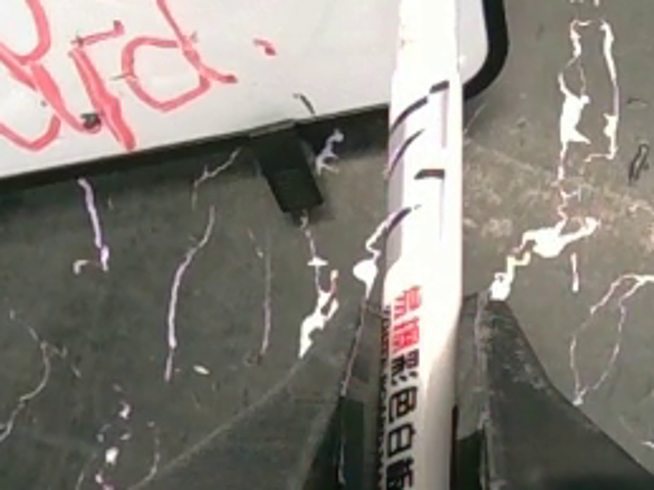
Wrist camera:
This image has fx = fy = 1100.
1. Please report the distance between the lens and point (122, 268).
Looks like 34.7 cm.
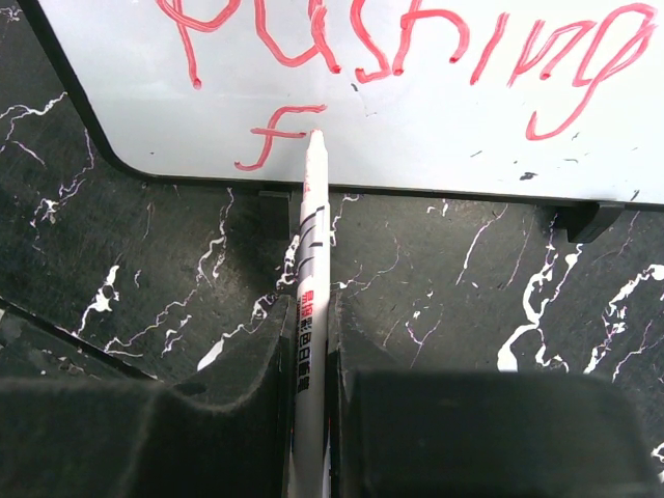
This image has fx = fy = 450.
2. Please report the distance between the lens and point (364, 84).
Looks like 15.5 cm.
